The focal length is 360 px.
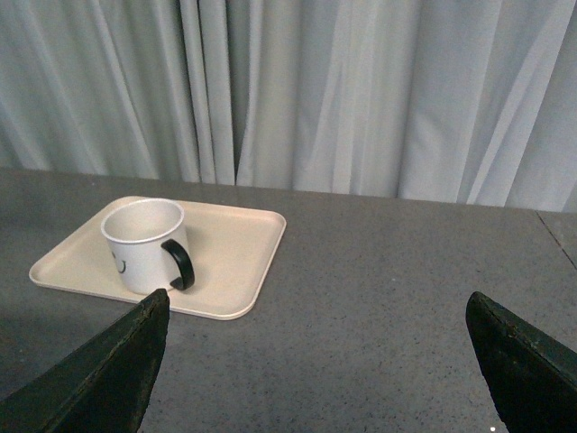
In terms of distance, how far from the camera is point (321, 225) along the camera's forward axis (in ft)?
1.890

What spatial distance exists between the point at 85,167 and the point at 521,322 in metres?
0.827

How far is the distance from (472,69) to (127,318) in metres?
0.535

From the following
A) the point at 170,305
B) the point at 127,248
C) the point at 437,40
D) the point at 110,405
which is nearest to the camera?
the point at 110,405

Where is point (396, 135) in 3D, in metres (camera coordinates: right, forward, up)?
(0.181, 0.604, 0.143)

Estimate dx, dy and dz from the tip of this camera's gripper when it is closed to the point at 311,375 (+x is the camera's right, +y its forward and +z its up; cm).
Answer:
(1.4, 24.8, -12.8)

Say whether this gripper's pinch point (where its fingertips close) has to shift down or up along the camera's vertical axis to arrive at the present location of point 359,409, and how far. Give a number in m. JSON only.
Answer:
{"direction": "down", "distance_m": 0.146}

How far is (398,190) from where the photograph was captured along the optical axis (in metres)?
0.649

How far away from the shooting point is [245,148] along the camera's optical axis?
2.102ft

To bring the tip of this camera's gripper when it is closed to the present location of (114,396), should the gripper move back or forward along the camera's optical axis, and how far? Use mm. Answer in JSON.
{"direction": "back", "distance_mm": 27}

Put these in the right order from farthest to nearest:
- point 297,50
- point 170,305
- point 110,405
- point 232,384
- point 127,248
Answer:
point 297,50
point 170,305
point 127,248
point 232,384
point 110,405

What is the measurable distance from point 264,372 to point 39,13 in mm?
659

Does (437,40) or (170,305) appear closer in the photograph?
(170,305)

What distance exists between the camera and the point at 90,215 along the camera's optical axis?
611 mm

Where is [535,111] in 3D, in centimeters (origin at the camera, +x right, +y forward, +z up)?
(34.5, 49.8, 15.3)

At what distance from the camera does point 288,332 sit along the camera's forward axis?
39.3cm

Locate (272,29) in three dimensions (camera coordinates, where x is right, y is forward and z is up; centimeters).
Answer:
(-2.4, 53.2, 28.6)

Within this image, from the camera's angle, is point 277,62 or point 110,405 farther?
point 277,62

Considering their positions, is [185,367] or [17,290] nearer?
[185,367]

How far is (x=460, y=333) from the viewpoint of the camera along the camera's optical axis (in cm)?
39.0

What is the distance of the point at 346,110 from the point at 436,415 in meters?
0.423

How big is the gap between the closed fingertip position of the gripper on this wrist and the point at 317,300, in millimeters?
343

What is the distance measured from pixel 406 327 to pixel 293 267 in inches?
6.40

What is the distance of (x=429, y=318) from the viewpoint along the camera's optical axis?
40.8 cm

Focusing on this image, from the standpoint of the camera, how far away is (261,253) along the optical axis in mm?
514

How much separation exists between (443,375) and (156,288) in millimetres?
334

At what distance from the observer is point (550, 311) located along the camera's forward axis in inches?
16.32
